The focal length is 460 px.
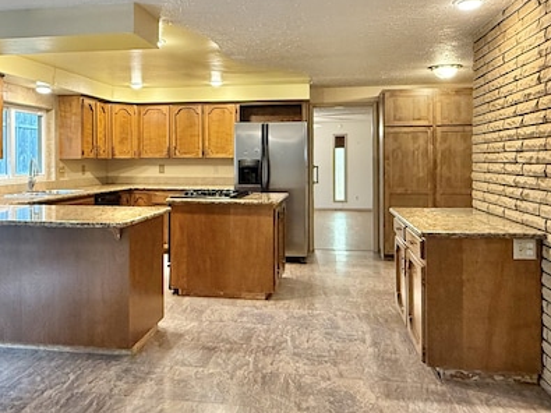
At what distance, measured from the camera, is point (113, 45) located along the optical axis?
9.75ft

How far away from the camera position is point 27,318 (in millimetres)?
3131

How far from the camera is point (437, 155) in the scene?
5.66 metres

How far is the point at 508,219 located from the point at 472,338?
2.68 feet

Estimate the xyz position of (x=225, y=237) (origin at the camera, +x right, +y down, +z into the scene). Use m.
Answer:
(-0.47, 0.28, 4.24)

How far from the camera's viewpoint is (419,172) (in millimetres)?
5698

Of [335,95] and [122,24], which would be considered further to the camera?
[335,95]

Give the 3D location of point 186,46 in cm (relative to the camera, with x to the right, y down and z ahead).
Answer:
(-77, -138, 378)

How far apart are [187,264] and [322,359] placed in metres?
1.76

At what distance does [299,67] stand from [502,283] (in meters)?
3.06

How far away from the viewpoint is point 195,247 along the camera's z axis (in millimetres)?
4280

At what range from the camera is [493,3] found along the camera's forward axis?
110 inches

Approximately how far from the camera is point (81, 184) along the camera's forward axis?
19.4ft

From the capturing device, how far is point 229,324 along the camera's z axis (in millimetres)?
3645

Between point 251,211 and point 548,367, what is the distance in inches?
96.2

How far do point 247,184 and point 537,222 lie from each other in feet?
11.9

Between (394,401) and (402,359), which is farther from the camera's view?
(402,359)

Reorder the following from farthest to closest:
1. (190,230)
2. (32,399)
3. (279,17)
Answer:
1. (190,230)
2. (279,17)
3. (32,399)

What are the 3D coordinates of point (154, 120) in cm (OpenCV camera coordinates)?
(-169, -120, 617)

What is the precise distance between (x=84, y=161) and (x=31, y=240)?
10.4ft

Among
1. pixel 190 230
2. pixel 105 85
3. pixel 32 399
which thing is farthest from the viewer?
pixel 105 85

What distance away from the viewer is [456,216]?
10.7 feet
